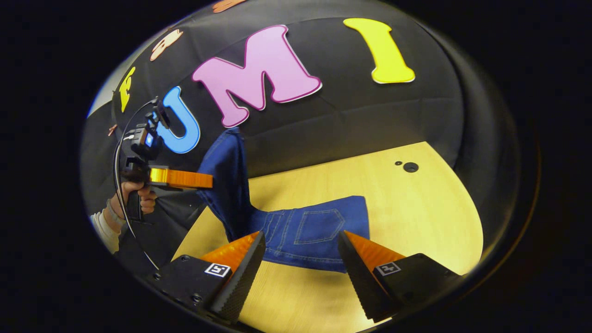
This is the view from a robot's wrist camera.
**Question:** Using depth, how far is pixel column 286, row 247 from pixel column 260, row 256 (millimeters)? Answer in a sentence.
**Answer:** The distance of pixel column 286, row 247 from pixel column 260, row 256 is about 238 millimeters.

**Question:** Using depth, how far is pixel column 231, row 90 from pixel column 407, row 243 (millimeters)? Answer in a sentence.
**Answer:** The distance of pixel column 231, row 90 from pixel column 407, row 243 is about 682 millimeters.

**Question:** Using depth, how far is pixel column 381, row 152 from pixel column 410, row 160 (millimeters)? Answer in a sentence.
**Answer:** The distance of pixel column 381, row 152 from pixel column 410, row 160 is about 130 millimeters.

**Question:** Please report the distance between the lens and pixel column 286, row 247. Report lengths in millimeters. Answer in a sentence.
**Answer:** The camera sees pixel column 286, row 247 at a depth of 320 millimeters.

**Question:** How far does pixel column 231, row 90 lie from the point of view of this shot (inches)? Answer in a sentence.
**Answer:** The distance between the lens and pixel column 231, row 90 is 15.3 inches.

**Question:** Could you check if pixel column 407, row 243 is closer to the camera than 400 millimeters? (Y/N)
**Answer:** Y.

